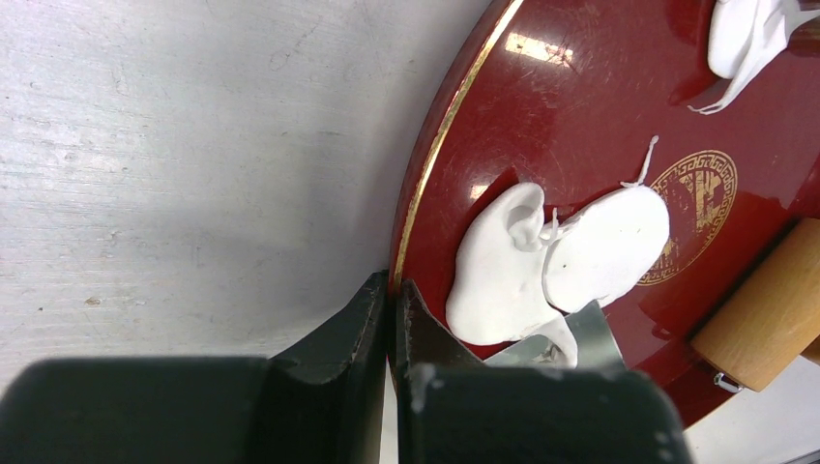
Should a person facing the camera turn right to look at the small wooden roller located at (761, 329)?

No.

If I flick the red plate located at (576, 79) sideways toward whichever left-or-right border of the image is farthest, does it go right or left?

Left.

